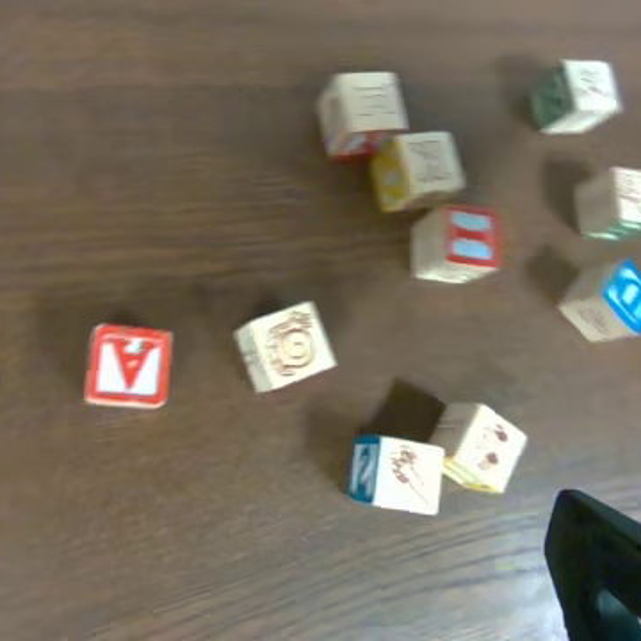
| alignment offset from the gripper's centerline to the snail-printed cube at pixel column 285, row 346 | right 0.8 cm, down 4.5 cm |
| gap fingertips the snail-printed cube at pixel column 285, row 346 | 15.2 cm |
